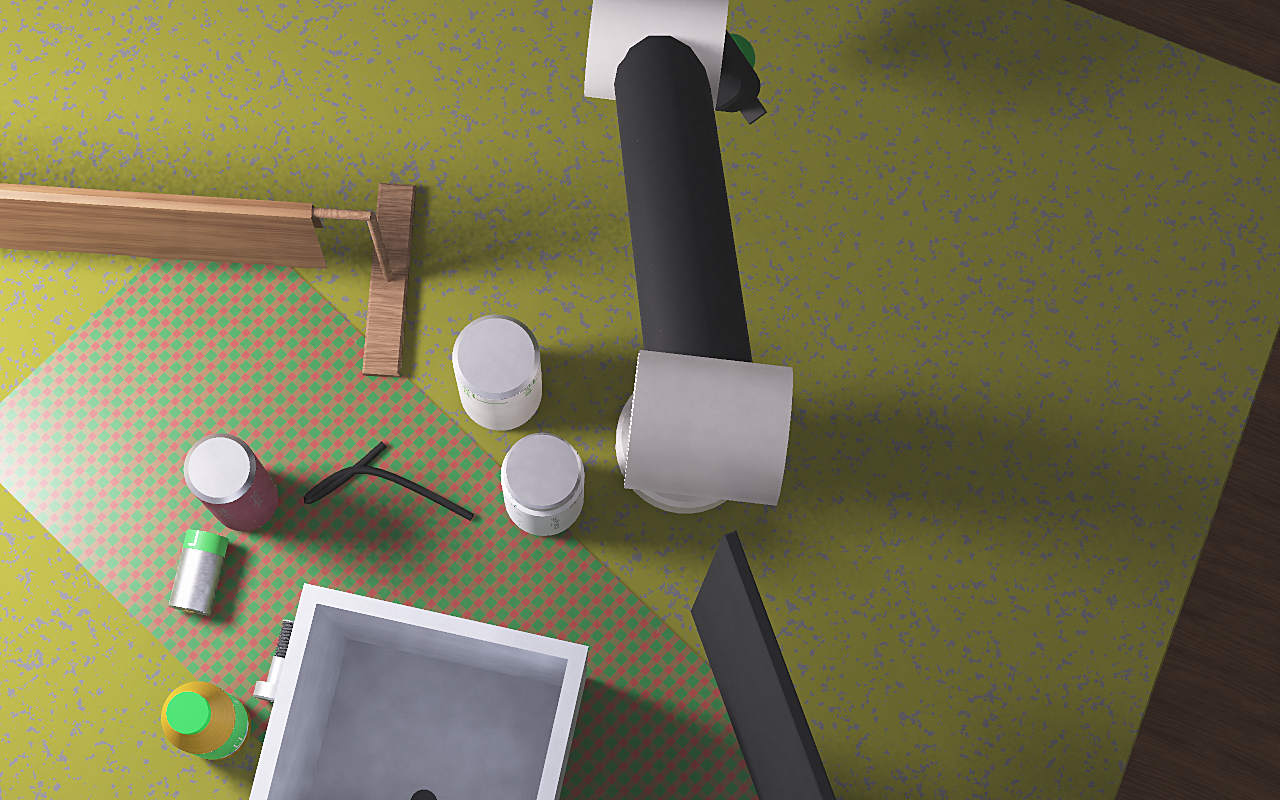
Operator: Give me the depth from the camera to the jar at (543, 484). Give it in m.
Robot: about 1.6 m
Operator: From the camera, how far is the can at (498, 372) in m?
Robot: about 1.7 m
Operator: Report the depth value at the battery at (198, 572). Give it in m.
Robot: about 1.7 m
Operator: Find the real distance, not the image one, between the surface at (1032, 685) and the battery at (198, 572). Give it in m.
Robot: about 0.7 m
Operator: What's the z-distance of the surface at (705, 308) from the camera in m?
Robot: about 1.3 m
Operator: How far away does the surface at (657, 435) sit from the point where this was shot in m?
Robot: about 1.3 m
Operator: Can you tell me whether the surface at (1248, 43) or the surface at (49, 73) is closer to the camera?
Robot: the surface at (49, 73)
